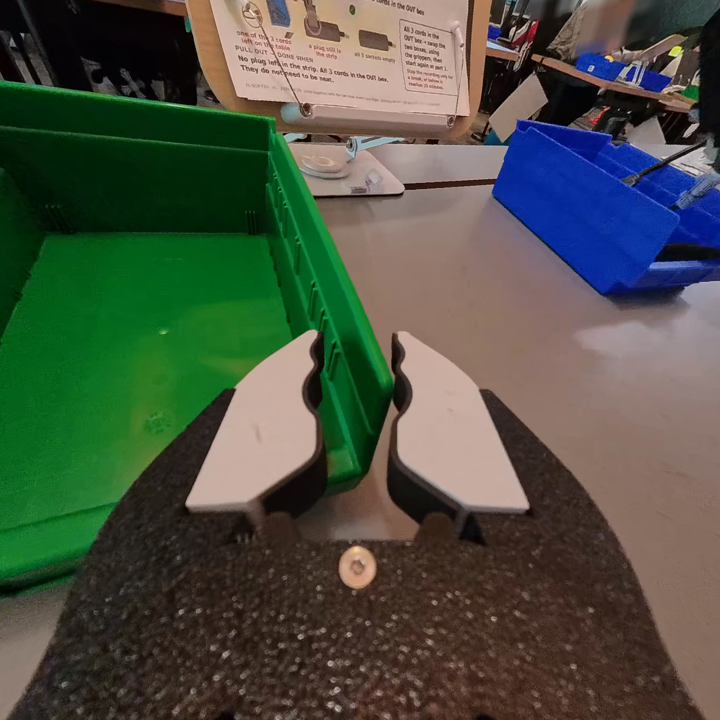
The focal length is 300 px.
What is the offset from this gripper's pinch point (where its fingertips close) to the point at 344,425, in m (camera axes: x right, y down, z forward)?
(-0.007, 0.043, 0.005)

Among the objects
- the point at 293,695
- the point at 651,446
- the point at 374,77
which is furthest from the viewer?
the point at 374,77

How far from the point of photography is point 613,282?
1.214 feet

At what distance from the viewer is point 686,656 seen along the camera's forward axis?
0.163 meters

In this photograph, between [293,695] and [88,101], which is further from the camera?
[88,101]

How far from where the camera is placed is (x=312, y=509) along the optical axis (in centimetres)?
17.4

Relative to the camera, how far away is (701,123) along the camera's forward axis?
34.6 centimetres

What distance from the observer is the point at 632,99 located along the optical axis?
256.3 centimetres

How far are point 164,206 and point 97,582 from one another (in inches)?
12.38

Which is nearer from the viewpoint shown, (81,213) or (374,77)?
(81,213)

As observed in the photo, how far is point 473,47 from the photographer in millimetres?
363

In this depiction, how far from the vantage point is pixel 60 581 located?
12.3 cm

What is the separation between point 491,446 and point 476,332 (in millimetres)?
241

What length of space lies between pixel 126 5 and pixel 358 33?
4.081 ft

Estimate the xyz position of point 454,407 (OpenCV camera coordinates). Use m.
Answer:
(0.027, 0.014, 0.086)

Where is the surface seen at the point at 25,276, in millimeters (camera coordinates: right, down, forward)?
(-248, -62, 224)

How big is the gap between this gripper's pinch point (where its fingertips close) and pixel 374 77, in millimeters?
322

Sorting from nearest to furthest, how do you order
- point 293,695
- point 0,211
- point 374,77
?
point 293,695 → point 0,211 → point 374,77

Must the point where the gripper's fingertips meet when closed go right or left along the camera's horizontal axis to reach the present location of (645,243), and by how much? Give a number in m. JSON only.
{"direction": "right", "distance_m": 0.313}

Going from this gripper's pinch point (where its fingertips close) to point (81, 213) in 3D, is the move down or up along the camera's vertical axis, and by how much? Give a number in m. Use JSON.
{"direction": "up", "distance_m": 0.115}

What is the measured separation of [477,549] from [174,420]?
0.625ft

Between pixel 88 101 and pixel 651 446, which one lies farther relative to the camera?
pixel 651 446

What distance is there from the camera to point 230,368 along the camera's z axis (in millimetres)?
215

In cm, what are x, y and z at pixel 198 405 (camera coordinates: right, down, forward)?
(-10.4, 3.0, 19.4)

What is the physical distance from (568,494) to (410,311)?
0.805ft

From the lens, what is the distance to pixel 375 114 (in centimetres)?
31.1

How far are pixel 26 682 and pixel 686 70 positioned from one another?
5.703m
